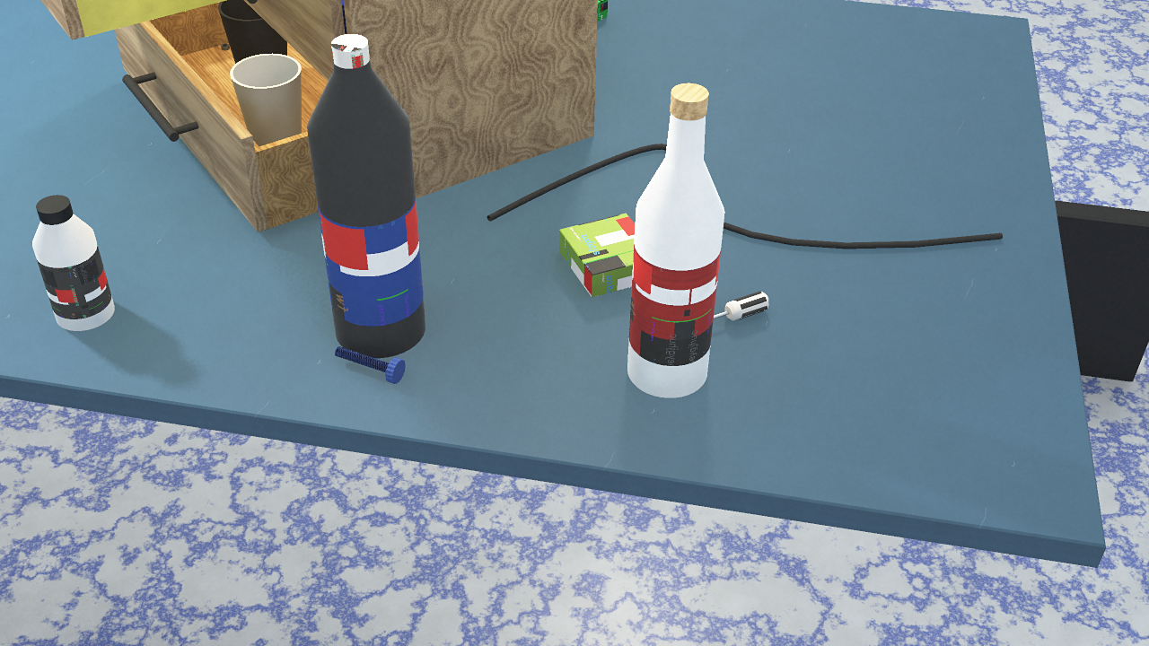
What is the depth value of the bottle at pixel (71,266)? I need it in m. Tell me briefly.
From the viewpoint of this photo, the bottle at pixel (71,266) is 1.2 m away.

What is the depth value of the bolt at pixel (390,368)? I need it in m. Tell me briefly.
From the viewpoint of this photo, the bolt at pixel (390,368) is 1.2 m away.

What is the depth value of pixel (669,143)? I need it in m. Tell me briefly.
From the viewpoint of this photo, pixel (669,143) is 1.1 m away.

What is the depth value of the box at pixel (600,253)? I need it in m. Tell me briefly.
From the viewpoint of this photo, the box at pixel (600,253) is 1.3 m away.

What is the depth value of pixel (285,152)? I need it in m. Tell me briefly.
From the viewpoint of this photo, pixel (285,152) is 1.3 m away.

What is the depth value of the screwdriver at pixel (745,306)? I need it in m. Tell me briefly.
From the viewpoint of this photo, the screwdriver at pixel (745,306) is 1.3 m away.

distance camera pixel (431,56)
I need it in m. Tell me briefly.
Pixel (431,56) appears at a camera distance of 1.4 m.

